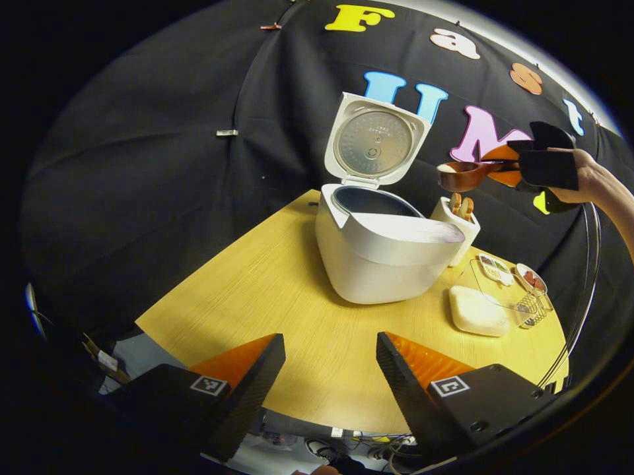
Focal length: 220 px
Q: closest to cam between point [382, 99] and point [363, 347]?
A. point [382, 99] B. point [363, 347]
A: B
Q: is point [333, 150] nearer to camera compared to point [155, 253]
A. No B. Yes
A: B
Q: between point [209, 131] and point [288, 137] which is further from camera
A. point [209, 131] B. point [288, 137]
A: B
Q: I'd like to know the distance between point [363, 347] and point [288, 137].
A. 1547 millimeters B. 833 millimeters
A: B
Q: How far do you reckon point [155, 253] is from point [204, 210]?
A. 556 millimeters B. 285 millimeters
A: B
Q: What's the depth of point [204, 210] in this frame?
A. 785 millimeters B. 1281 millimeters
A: A
